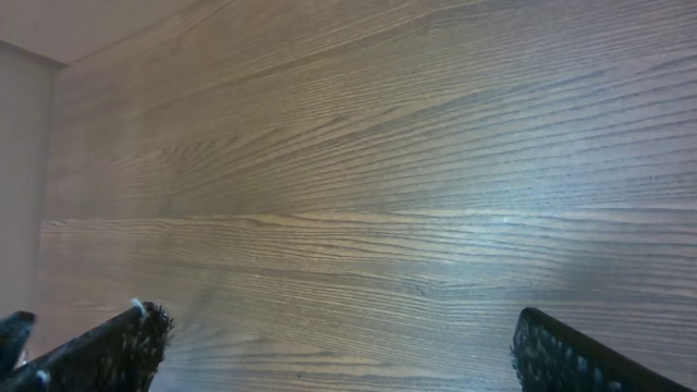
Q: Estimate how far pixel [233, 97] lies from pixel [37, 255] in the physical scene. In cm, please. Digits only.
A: 69.5
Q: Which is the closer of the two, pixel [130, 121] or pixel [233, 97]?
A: pixel [233, 97]
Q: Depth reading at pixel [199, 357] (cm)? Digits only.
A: 52.3
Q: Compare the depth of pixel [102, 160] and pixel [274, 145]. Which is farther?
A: pixel [102, 160]
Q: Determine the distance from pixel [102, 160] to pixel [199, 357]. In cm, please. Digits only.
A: 46.7
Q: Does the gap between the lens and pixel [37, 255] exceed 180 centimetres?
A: nope
